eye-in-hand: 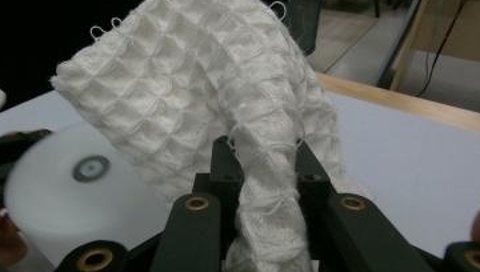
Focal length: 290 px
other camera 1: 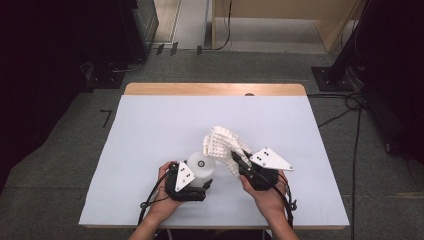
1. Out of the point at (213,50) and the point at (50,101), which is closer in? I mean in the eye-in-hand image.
the point at (213,50)
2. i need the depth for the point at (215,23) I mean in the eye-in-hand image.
around 107mm
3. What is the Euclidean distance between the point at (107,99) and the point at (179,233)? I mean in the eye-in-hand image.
around 74mm
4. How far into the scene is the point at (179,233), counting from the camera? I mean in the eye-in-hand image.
around 60mm
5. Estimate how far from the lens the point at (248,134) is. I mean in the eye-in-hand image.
around 78mm
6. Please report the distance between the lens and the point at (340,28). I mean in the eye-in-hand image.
around 2725mm
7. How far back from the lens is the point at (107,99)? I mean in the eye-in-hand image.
around 112mm
